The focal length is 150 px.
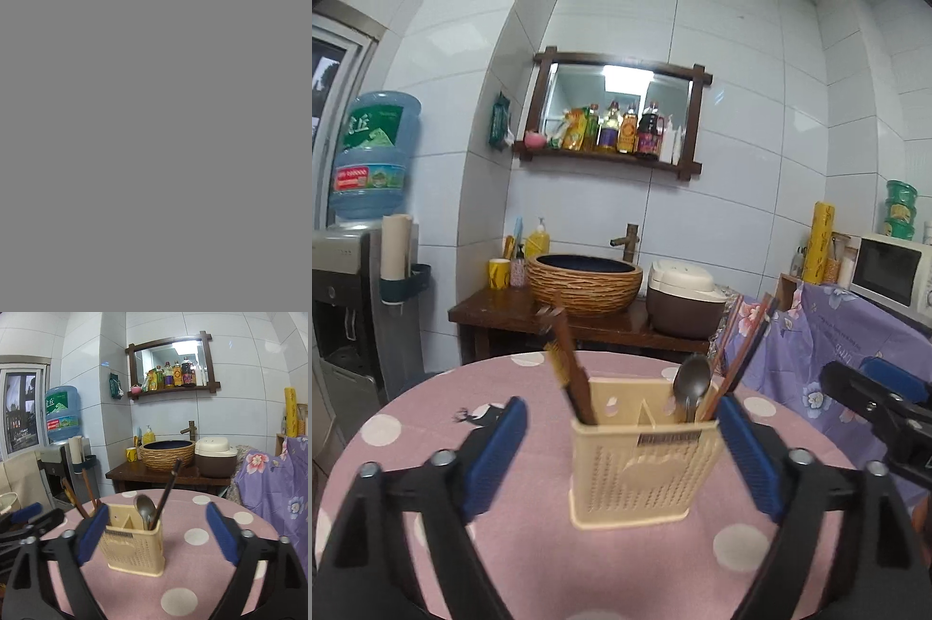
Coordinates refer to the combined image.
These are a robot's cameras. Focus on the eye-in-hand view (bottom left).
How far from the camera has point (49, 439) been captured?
0.983 metres

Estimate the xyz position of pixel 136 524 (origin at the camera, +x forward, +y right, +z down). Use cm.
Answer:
(28.5, -3.6, 12.2)

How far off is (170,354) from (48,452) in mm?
1235

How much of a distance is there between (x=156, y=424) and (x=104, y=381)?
560mm

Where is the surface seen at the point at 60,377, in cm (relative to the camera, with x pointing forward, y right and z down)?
(94.3, -86.6, -80.8)

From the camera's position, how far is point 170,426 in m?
1.178

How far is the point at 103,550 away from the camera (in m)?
0.254

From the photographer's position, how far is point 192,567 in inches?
10.48

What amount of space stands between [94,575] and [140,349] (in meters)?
1.528

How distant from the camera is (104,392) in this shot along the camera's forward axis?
90.6 centimetres

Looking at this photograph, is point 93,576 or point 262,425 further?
point 262,425

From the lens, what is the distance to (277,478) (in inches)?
21.81

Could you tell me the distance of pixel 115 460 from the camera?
1084 millimetres

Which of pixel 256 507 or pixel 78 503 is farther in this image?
pixel 256 507

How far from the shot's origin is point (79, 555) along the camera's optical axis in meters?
0.066

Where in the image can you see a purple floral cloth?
(300,483)

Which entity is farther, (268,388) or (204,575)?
(268,388)

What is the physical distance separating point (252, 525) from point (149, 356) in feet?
4.611
